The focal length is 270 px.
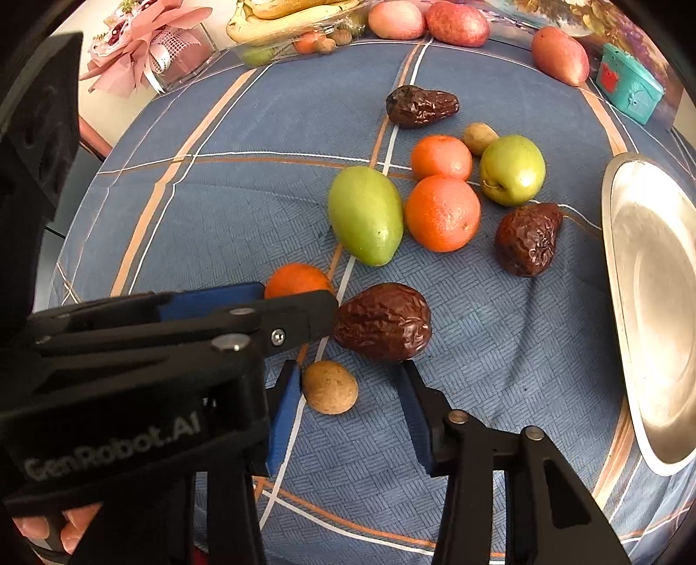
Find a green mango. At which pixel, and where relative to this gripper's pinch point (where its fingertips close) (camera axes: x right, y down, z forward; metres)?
(366,215), offset (0.008, -0.074, -0.012)

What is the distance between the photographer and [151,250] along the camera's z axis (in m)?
0.194

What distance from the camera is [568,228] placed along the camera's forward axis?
11.7 centimetres

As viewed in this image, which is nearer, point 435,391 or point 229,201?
point 435,391

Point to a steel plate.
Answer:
(652,312)

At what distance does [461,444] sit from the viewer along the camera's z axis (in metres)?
0.067

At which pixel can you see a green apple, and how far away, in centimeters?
[512,170], 10.8 centimeters

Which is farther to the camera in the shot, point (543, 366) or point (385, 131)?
point (385, 131)

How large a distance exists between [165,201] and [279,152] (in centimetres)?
12.9

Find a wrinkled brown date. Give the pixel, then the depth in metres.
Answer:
(384, 320), 0.109 metres

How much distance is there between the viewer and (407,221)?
0.123 metres

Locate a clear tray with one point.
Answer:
(287, 22)

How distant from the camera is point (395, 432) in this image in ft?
0.384

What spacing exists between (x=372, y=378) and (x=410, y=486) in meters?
0.062

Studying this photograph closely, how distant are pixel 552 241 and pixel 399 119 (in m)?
0.126

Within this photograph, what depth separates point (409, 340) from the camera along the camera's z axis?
107mm

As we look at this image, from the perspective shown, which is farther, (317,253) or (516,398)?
(317,253)

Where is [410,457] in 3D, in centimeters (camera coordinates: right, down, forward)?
(3.1, 7.8, 11.2)

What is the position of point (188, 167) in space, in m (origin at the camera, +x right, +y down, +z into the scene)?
(-0.162, -0.134, 0.214)

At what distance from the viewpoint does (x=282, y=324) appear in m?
0.082

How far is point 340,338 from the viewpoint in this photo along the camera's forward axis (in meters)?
0.120

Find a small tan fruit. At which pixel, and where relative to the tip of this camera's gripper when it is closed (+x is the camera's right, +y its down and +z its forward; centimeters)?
(331, 386), offset (-0.8, 0.2, -1.6)
